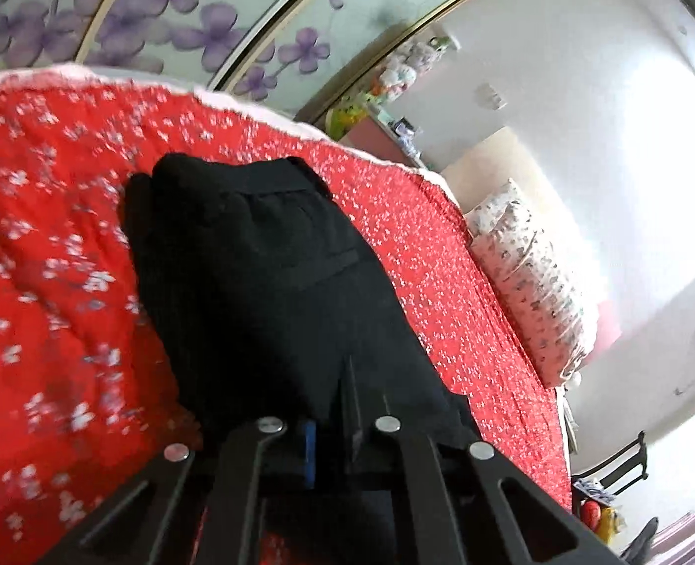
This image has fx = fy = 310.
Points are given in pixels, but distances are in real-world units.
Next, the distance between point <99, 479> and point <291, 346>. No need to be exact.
9 centimetres.
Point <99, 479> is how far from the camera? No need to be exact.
6 centimetres.
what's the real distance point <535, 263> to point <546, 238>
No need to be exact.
17 centimetres.
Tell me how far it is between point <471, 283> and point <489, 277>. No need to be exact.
26 centimetres.
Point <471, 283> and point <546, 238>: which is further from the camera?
Point <546, 238>.
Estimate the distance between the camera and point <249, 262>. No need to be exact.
12 centimetres.
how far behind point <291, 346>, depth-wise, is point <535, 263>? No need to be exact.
84 centimetres.
